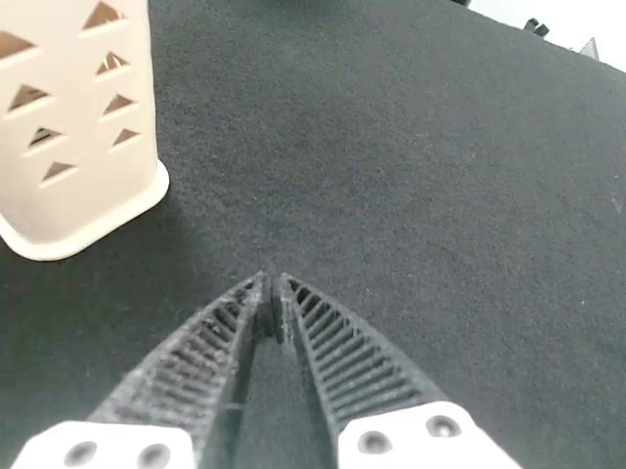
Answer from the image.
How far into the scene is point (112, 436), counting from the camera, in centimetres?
7.5 cm
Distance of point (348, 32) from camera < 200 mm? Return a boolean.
False
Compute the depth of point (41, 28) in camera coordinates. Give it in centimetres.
12.1 cm
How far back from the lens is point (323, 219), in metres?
0.225 m
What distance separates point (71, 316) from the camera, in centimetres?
17.4 cm
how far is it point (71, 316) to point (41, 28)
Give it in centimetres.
10.5 cm
